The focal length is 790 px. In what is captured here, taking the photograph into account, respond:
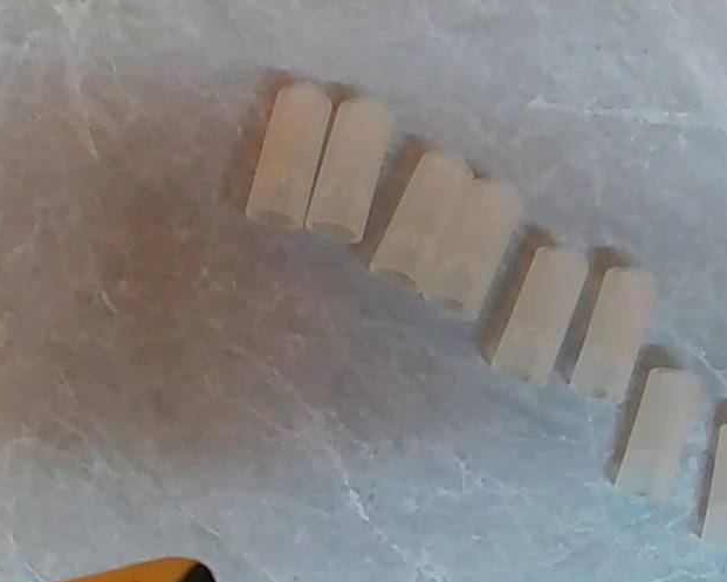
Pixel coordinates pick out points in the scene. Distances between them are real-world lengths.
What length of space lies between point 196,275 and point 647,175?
0.137 metres

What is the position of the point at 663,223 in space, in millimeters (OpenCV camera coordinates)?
(90, -20, 227)

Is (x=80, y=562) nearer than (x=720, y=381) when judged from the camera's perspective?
Yes

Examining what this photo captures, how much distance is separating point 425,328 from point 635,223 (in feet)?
0.238

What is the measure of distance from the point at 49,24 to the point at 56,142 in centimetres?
3.9

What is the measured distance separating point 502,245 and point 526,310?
1.9cm

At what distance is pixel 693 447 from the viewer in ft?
0.693

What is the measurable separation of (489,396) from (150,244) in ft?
0.320

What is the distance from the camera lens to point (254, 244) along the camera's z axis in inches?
8.08

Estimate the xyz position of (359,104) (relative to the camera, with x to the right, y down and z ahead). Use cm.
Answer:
(-0.1, -5.0, 20.8)

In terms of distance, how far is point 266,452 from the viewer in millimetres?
194

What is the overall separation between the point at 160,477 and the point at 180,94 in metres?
0.103

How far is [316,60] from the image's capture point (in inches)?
8.66

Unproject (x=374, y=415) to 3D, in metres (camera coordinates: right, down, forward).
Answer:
(0.002, 0.032, 0.200)

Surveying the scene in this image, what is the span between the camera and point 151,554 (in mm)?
183

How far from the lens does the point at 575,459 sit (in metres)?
0.206

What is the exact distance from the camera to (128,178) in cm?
20.3

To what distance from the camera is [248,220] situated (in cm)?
20.6

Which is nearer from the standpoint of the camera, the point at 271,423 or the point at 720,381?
the point at 271,423

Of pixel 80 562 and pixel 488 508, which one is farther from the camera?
pixel 488 508

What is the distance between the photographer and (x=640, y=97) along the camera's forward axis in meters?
0.235
